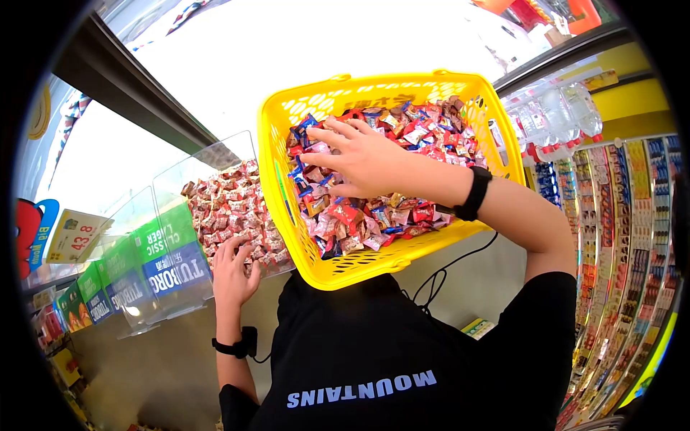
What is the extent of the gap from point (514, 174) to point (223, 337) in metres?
0.690

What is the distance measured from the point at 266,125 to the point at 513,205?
1.163 feet

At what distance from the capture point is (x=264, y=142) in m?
0.275

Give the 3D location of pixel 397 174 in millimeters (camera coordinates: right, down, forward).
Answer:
(57, -63, 275)

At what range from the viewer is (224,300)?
360 millimetres

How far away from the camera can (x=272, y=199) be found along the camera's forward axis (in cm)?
27.9

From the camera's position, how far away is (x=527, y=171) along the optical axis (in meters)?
2.130

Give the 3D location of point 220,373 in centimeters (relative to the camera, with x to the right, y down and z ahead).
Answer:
(-27.2, 30.7, 31.2)

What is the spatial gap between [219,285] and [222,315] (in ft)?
0.201

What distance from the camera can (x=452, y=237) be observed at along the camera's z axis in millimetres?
335

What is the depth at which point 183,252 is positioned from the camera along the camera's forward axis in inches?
18.22

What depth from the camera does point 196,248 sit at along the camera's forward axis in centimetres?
46.4

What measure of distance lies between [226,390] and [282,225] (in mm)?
318

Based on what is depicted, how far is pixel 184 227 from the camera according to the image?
450 millimetres

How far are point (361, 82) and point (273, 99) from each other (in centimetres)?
14.0

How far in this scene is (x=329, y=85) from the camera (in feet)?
0.953

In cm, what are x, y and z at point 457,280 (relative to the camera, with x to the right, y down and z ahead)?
(98.4, 53.8, 186.8)

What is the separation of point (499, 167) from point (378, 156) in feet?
1.053
